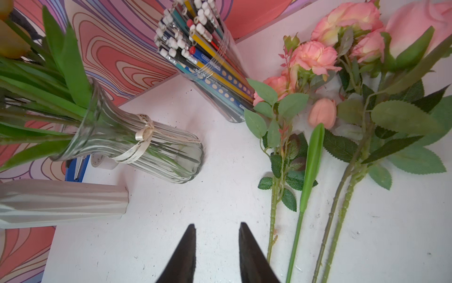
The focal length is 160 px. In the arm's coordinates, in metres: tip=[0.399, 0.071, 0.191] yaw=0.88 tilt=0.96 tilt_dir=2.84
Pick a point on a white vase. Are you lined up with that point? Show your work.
White vase: pixel (36, 202)
Going straight down, the gripper lands at: (273, 221)
Gap right in the image: about -0.384 m
Gap up in the image: about 0.021 m
Image right, in the arm's axes = (cos(yaw), sin(yaw)) = (cos(0.88), sin(0.88)) = (0.637, 0.771)
Image up, in the arm's axes = (-sin(yaw), cos(yaw)) = (-0.771, 0.637)
Move = gap right * image right + gap up * image up = -0.384 * (0.637, 0.771) + 0.021 * (-0.771, 0.637) = (-0.261, -0.283) m
Goal = tip + move = (0.399, 0.071) + (-0.261, -0.283) = (0.138, -0.212) m
Distance to move = sqrt((-0.261)^2 + (-0.283)^2) = 0.385 m
Lined up (within 0.02 m)? 0.385 >= 0.02, so no
